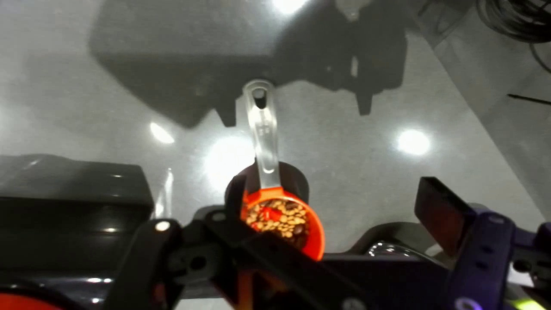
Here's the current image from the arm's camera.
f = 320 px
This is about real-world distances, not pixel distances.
distance from the point at [42, 12] to the point at [422, 257] is roughly 0.31 m
Of the point at [157, 85] and the point at [422, 257], the one sitting further away is the point at [422, 257].
With the point at [168, 268] set to zero depth, the point at [389, 242] sits at 0.17 m.
A string stretched from the point at [168, 268] to the point at [26, 29] would measure 0.17 m.
